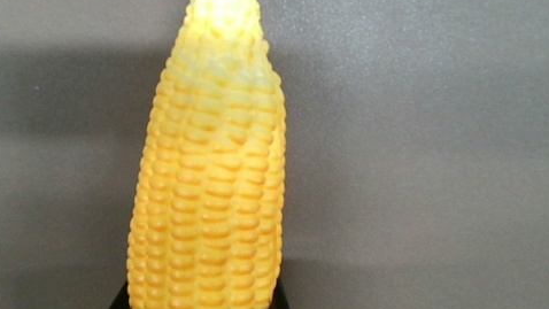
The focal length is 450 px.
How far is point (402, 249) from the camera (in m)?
0.154
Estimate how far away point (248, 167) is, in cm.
11.5
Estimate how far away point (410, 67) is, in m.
0.143
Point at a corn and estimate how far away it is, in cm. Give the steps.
Pixel: (203, 262)
Edge pixels: (139, 176), (282, 182)
Size in pixels = sqrt((282 - 139)^2 + (182 - 176)^2) = 143 px
Physical size: about 3.9 cm
Depth = focal length * physical size / size in pixels = 450 * 3.9 / 143 = 12.3 cm
